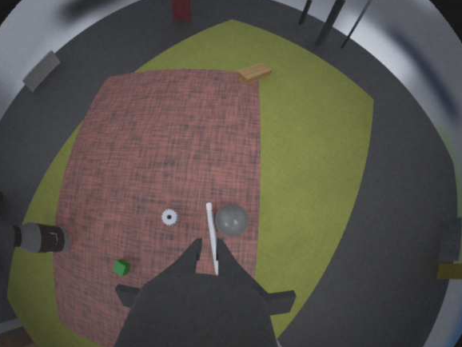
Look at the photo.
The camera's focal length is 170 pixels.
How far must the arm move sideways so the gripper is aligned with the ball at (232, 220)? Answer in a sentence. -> The lateral move that lines the hand up with the ball at (232, 220) is 0.9 in right.
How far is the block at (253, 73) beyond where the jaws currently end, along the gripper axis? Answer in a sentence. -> The gripper's remaining advance to be level with the block at (253, 73) is 8.2 in.
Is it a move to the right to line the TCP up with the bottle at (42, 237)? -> No
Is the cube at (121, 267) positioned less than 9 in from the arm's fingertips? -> Yes
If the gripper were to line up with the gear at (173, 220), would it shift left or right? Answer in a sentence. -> Relative to the gripper, the gear at (173, 220) is on the left.
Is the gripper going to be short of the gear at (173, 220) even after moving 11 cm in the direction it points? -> No
